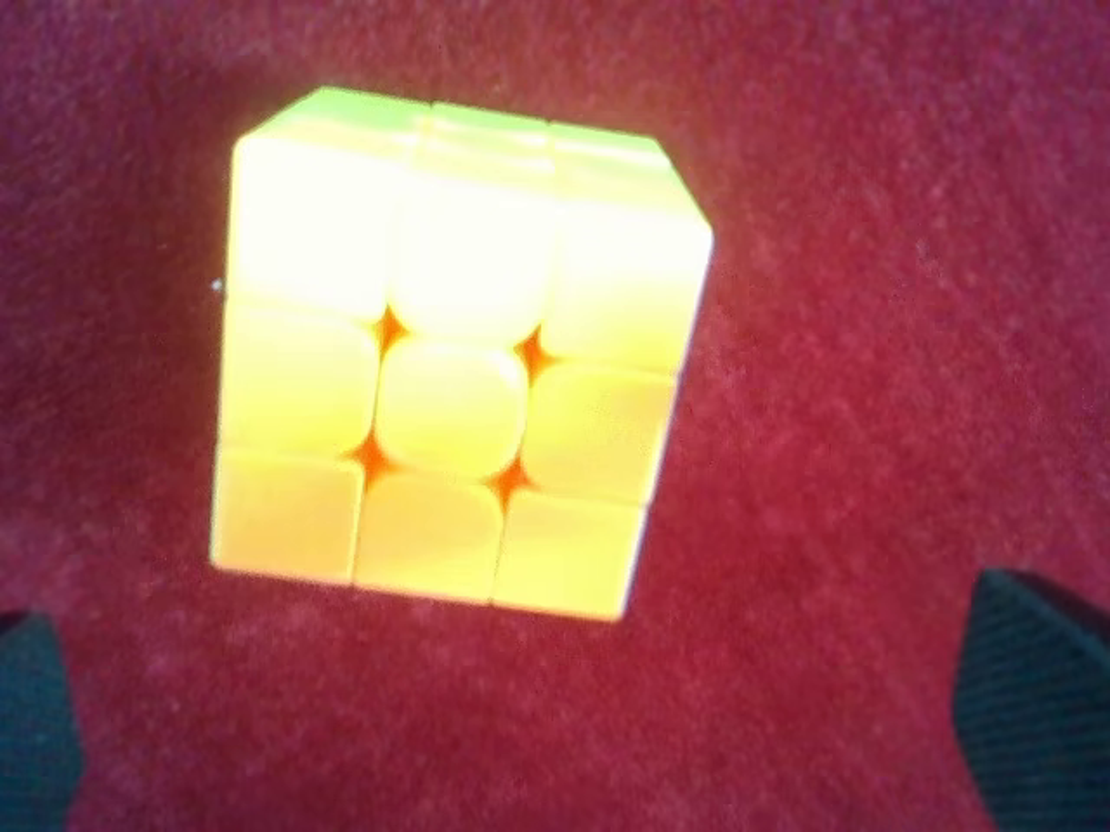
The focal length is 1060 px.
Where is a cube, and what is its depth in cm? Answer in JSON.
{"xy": [455, 347], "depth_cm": 13.4}
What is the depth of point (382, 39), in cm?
17.1
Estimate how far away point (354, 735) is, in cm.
22.7
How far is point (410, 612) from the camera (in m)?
0.21
